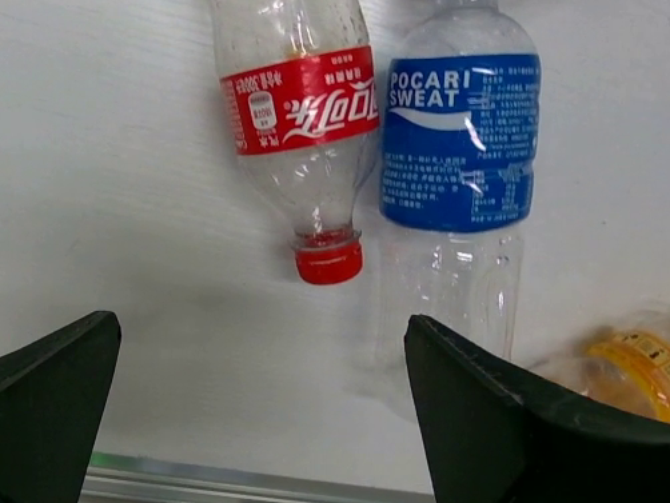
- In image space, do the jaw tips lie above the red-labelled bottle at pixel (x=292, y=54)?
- No.
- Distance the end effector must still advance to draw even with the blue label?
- The blue label is 8.5cm ahead.
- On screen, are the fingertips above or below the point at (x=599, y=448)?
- In the photo, the fingertips are above the point at (x=599, y=448).
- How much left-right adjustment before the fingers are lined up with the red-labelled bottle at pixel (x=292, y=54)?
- It comes to 1.0cm to the right.
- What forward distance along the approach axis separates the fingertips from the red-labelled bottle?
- Around 9.1cm to go.
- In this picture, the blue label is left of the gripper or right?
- Looks like right.
